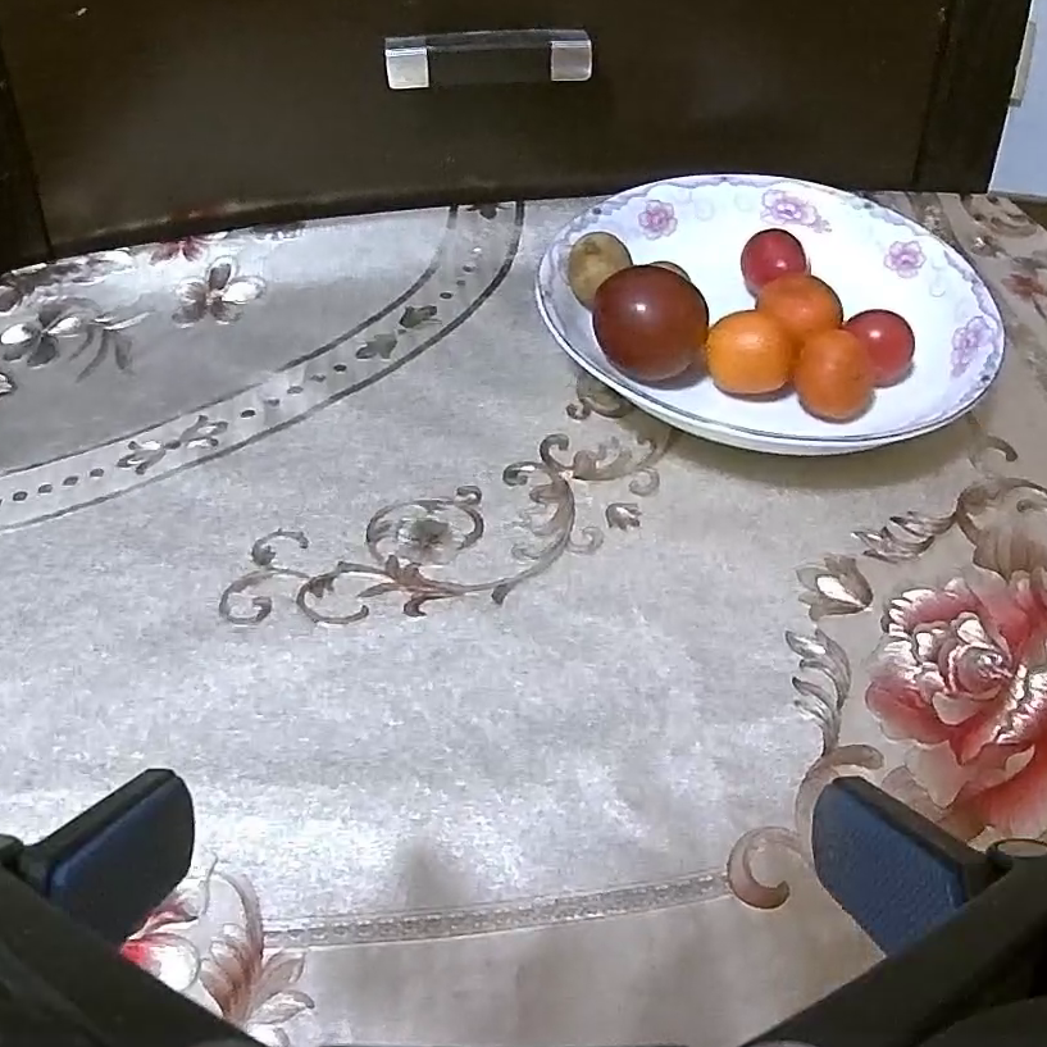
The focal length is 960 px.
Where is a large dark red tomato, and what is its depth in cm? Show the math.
Pixel: (650, 322)
Endpoints: (593, 332), (709, 319)
Apparent span = √((709 - 593)² + (332 - 319)²) = 117 px
Actual span ≈ 4.2 cm
Distance from the camera = focal length × actual span / apparent span = 960 × 4.2 / 117 = 34.5 cm
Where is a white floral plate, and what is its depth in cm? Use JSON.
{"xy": [943, 408], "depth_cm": 31.2}
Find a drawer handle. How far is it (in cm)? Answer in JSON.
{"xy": [486, 59], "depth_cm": 37.4}
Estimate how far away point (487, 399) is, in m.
0.36
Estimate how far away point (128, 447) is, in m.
0.34
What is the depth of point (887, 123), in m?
0.42
